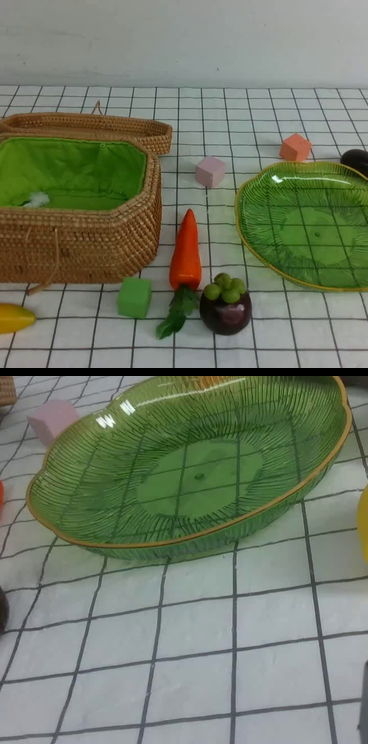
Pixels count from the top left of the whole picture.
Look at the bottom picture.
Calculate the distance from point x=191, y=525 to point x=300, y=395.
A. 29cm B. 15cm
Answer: B
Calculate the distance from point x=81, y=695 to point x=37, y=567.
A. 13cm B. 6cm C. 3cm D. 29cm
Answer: A
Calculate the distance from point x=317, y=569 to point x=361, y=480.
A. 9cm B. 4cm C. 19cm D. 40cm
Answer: A
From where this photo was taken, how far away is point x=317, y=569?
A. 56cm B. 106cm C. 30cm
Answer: C
